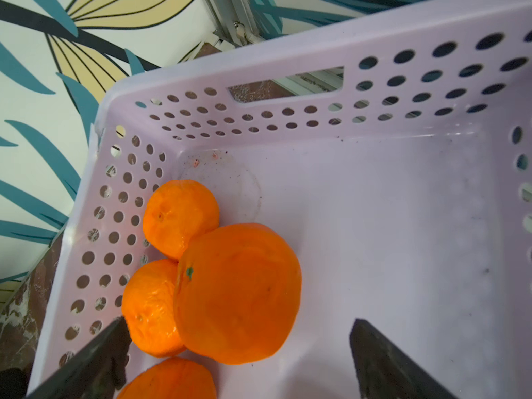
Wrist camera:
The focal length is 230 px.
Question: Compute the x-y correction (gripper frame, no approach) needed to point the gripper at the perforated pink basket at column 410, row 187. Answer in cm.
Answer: right 11.3; up 2.7

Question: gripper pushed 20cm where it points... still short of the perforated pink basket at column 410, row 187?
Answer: No.

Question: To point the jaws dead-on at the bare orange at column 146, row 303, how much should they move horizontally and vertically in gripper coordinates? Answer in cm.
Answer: left 6.4; down 4.4

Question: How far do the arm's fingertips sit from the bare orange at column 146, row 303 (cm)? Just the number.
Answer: 9.3

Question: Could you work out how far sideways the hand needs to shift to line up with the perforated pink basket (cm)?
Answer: right 11.3

